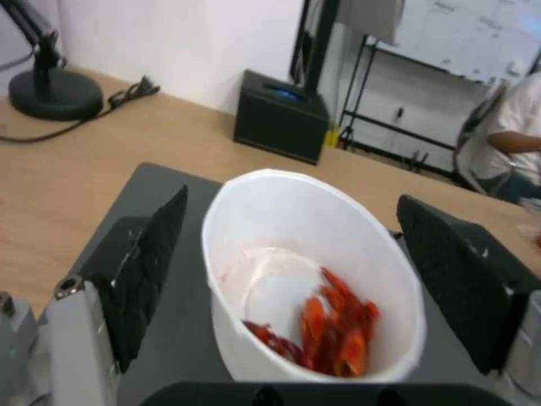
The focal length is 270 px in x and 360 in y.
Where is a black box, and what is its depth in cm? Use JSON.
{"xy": [282, 120], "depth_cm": 59.5}
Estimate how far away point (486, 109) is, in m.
1.887
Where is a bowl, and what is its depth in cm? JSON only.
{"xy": [276, 224], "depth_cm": 38.0}
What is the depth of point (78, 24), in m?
0.638
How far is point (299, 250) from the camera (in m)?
0.392
